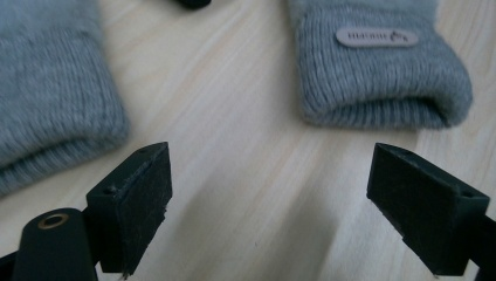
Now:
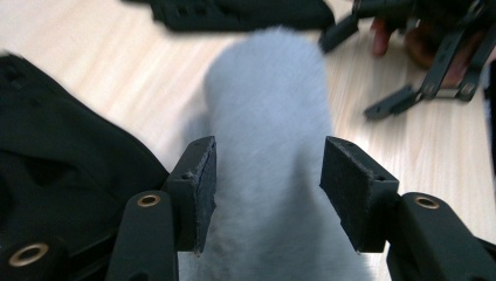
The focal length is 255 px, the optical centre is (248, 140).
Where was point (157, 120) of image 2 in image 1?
out of view
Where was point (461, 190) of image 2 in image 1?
out of view
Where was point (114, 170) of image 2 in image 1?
out of view
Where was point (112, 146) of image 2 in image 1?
out of view
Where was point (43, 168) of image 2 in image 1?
out of view
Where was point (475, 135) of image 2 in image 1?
out of view
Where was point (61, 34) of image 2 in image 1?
out of view
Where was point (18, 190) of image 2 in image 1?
out of view
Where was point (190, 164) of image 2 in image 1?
on the gripper
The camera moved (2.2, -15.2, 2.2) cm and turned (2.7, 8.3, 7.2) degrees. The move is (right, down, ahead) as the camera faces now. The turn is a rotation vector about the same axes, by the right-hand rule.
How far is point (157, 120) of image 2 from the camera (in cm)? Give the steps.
In image 1: out of view, so can't triangulate
Depth ≈ 20.3 cm
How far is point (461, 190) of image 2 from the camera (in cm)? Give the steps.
In image 1: out of view, so can't triangulate
Depth ≈ 20.3 cm
